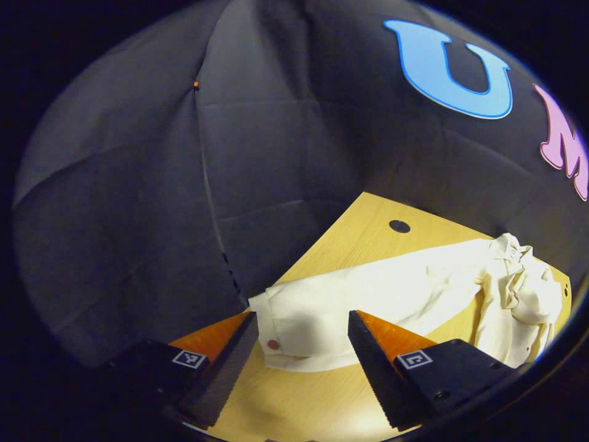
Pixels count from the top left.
<question>Depth reading at the sleeve located at (378, 294), in inches?</question>
<answer>approximately 10 inches</answer>
<question>From the camera's point of view, is the spot at (217, 263) or the cuff located at (268, 329) farther away?</question>
<answer>the spot at (217, 263)</answer>
<question>Where along the depth axis is the spot at (289, 114), counting from the camera, in inches?</question>
<answer>approximately 19 inches</answer>
<question>Distance of the spot at (441, 155) from the lens, in inches?</question>
<answer>approximately 14 inches</answer>
<question>camera to the spot at (295, 87) distance pls
Give it in inches.</question>
<answer>approximately 17 inches</answer>
<question>Can you measure the sleeve located at (378, 294) to the cuff located at (268, 329), in inches?</question>
<answer>approximately 7 inches</answer>
<question>I want to know how far the spot at (249, 143) is from the camera. Give it in inches.</question>
<answer>approximately 19 inches</answer>
